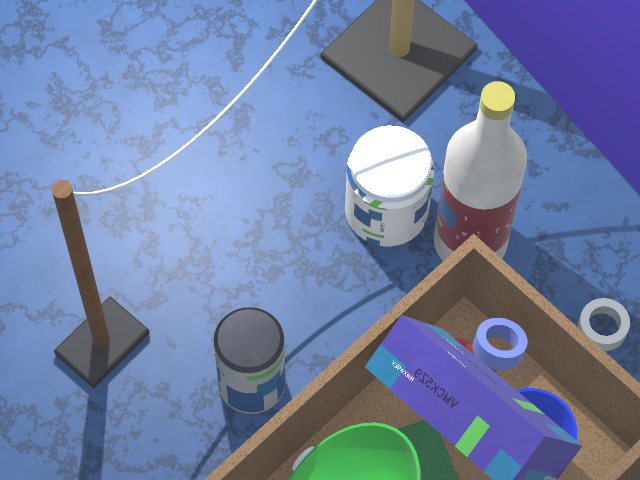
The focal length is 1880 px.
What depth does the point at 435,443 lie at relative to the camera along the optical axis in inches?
70.74

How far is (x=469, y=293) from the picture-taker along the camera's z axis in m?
1.88

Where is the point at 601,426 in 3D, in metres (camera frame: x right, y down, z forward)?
(0.276, 0.183, 1.842)

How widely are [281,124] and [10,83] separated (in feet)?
0.96

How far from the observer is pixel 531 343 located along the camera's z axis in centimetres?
184.7

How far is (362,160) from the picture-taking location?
1839 mm

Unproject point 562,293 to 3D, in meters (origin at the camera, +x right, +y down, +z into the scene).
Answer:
(0.246, 0.054, 1.905)

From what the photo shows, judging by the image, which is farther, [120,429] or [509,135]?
[120,429]

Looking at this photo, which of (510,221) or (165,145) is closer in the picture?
(510,221)

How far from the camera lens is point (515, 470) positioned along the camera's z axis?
1640mm

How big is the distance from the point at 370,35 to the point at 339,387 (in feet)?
1.41

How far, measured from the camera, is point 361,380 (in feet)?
5.99

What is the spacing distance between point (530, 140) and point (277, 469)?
44.8 centimetres

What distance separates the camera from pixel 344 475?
174.3cm

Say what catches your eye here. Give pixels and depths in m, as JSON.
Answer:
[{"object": "bottle", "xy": [482, 177], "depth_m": 1.733}]

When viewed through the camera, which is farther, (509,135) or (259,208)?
(259,208)

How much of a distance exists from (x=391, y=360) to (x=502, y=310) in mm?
175

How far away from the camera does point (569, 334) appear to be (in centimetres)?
175.7
